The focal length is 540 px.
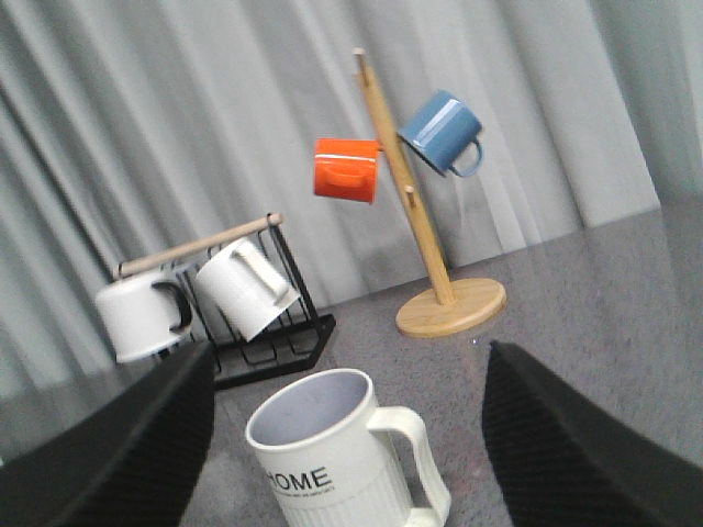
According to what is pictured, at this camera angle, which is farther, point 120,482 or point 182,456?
point 182,456

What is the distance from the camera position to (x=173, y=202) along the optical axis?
87.3 cm

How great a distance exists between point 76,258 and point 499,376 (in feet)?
3.016

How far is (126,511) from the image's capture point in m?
0.073

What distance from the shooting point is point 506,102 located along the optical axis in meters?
0.718

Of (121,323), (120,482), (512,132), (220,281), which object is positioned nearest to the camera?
(120,482)

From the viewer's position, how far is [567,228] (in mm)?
749

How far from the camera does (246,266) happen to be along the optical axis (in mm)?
596

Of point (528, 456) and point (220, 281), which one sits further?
point (220, 281)

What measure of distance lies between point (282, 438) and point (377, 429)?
80 millimetres

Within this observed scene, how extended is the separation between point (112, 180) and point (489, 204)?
58.6 cm

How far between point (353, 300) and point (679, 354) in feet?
1.565

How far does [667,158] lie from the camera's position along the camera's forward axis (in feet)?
2.276

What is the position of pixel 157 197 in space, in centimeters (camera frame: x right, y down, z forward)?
(-30.9, -8.7, 88.1)

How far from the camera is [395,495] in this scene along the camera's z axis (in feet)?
1.063

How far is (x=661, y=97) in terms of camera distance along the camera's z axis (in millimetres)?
669

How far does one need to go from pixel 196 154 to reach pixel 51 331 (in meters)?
0.412

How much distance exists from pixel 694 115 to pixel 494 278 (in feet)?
1.016

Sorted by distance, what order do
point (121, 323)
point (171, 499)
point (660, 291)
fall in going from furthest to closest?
point (121, 323) > point (660, 291) > point (171, 499)

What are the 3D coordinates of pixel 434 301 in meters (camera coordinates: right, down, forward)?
(0.105, 0.062, 0.657)

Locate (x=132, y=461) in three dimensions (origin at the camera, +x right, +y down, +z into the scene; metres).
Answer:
(-0.030, 0.029, 0.075)

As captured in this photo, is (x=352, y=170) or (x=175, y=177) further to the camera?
(x=175, y=177)

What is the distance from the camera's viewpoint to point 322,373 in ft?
1.216
